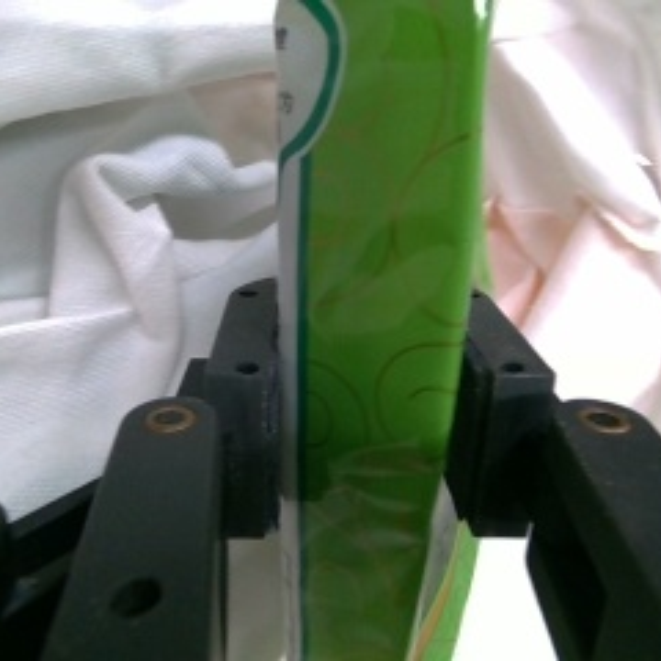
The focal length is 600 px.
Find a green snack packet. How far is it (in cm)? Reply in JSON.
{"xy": [384, 59], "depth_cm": 6.3}
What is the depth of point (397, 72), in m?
0.06
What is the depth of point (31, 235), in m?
0.14
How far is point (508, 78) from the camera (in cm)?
18.0
